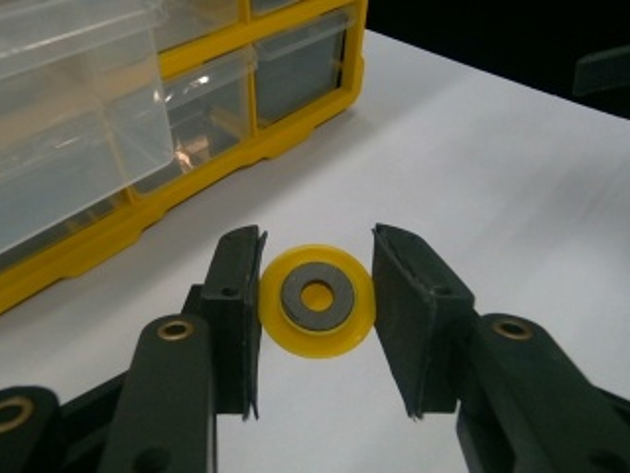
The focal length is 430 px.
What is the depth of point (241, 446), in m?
0.22
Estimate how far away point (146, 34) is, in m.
0.15
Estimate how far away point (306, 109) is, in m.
0.40
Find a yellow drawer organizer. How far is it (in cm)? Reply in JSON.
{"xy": [260, 64], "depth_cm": 33.3}
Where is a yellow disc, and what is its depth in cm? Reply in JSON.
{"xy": [310, 343], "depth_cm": 8.5}
